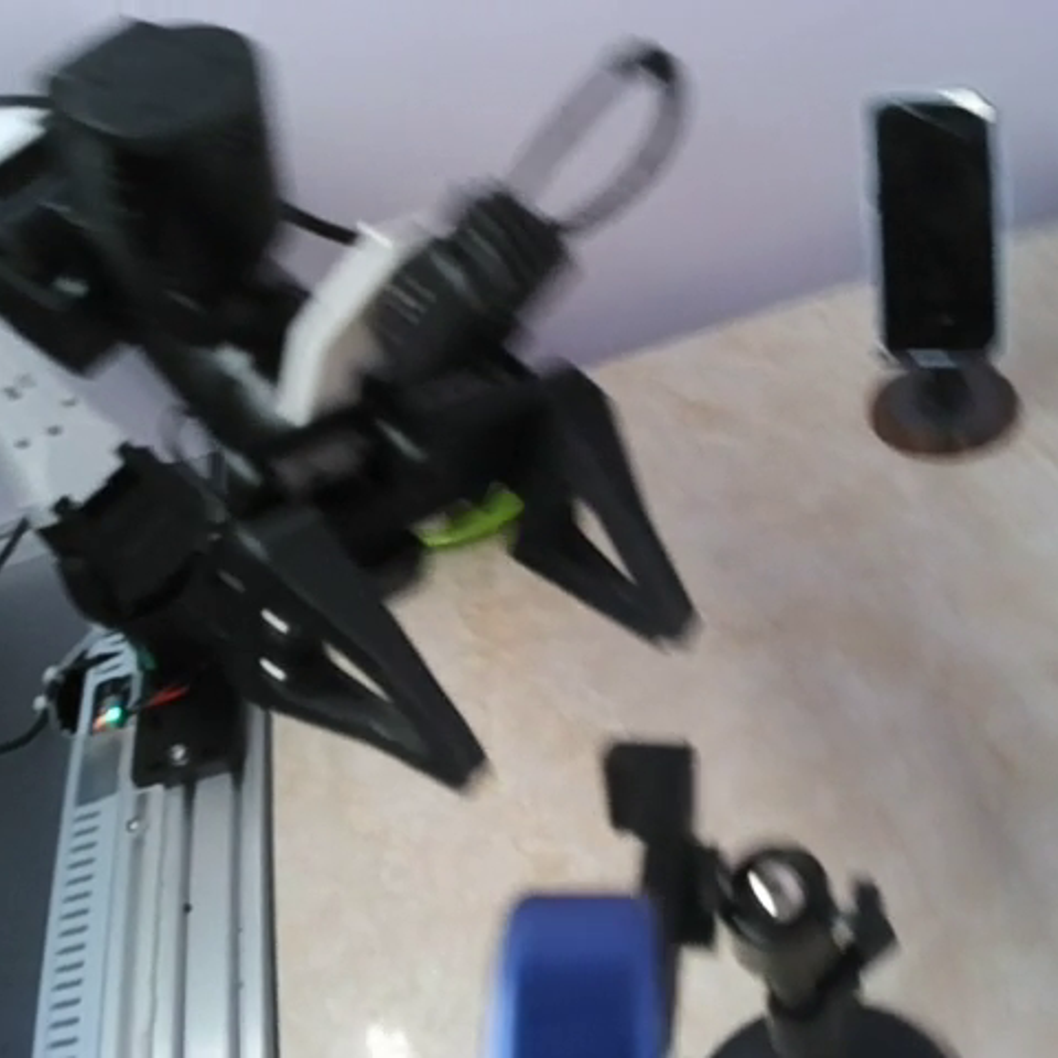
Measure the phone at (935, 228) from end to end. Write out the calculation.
Real size: about 14.7 cm
Opposite edges: (932, 96), (939, 358)
Size in pixels = sqrt((939 - 932)^2 + (358 - 96)^2) = 262 px
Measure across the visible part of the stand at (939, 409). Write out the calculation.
Real size: about 9.1 cm
Opposite edges: (871, 417), (1016, 402)
Size in pixels = sqrt((1016 - 871)^2 + (417 - 402)^2) = 146 px
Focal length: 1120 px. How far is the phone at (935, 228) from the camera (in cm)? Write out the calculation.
Distance from the camera = focal length * real size / size in pixels = 1120 * 14.7 / 262 = 62.8 cm
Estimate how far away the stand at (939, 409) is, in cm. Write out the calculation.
Distance from the camera = focal length * real size / size in pixels = 1120 * 9.1 / 146 = 69.8 cm
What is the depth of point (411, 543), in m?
0.34
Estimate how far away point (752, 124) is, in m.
0.76
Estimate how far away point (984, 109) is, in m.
0.57
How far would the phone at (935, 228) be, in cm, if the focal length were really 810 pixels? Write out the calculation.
Distance from the camera = focal length * real size / size in pixels = 810 * 14.7 / 262 = 45.4 cm
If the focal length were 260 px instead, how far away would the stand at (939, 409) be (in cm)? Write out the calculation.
Distance from the camera = focal length * real size / size in pixels = 260 * 9.1 / 146 = 16.2 cm
